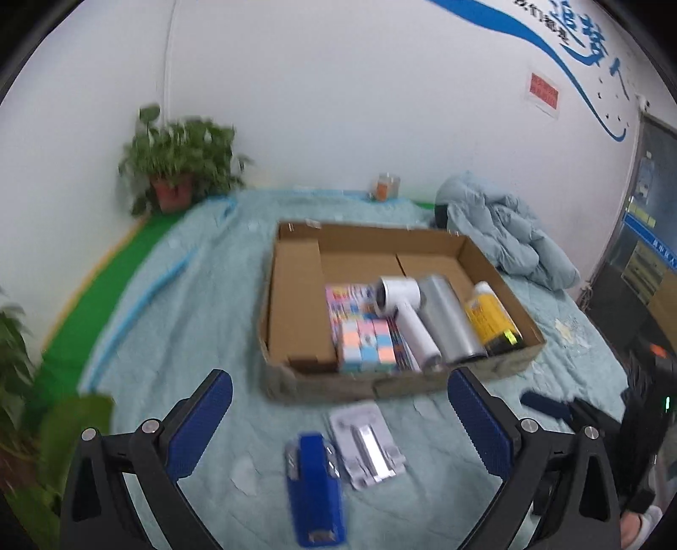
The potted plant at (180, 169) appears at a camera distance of 59 cm.
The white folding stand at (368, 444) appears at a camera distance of 28 cm.
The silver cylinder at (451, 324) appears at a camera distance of 36 cm.
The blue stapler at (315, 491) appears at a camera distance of 22 cm.
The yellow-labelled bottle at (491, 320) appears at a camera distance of 37 cm.
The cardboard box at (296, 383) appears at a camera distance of 30 cm.
